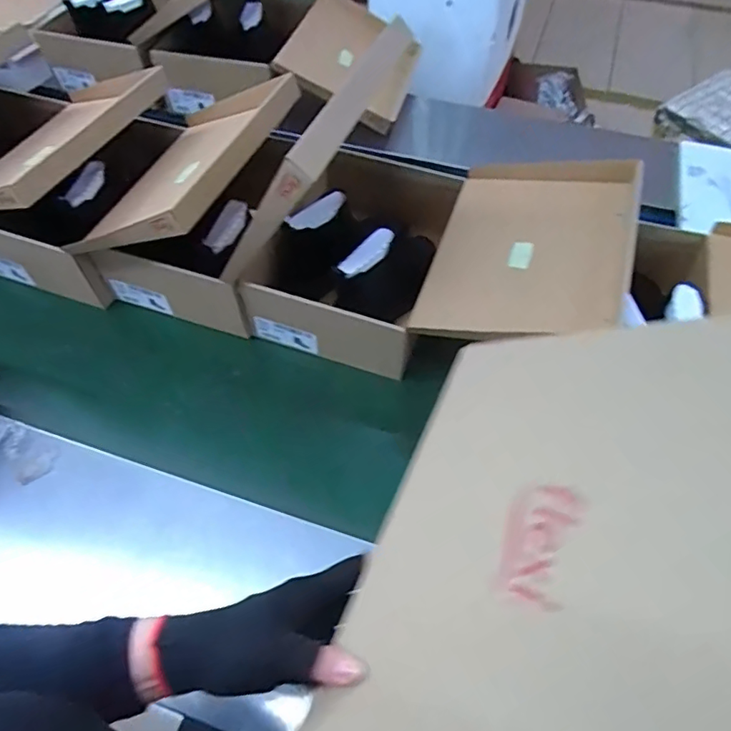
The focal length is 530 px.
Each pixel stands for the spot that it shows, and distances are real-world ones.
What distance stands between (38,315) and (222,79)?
0.603 metres

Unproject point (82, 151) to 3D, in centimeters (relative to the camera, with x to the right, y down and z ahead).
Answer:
(-40.2, -30.4, 75.9)

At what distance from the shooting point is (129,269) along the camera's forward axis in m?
0.803

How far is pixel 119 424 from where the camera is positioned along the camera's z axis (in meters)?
0.802

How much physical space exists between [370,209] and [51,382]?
57.3cm

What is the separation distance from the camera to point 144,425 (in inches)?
31.43

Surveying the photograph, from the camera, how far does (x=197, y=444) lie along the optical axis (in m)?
0.789

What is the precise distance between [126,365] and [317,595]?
59.7cm

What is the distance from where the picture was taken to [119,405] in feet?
2.666

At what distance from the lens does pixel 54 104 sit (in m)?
1.010

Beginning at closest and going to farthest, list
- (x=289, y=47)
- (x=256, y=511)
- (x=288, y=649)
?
(x=288, y=649) < (x=256, y=511) < (x=289, y=47)

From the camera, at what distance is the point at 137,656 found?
0.348 metres

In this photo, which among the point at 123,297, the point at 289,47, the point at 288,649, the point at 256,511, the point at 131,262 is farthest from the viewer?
the point at 289,47

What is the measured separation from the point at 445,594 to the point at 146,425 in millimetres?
597

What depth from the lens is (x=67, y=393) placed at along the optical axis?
0.818 metres

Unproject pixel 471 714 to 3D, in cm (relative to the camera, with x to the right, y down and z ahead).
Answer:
(5.7, 18.8, 28.7)

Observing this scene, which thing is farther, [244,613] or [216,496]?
[216,496]

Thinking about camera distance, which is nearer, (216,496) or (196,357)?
(216,496)

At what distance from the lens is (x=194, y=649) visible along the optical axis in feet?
1.167

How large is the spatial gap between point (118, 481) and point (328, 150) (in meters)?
0.485

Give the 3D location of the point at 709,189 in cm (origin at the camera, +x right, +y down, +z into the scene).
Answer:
(65.9, -33.7, 102.2)

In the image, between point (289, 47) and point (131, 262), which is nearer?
point (131, 262)

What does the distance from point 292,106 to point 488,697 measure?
2.554 ft
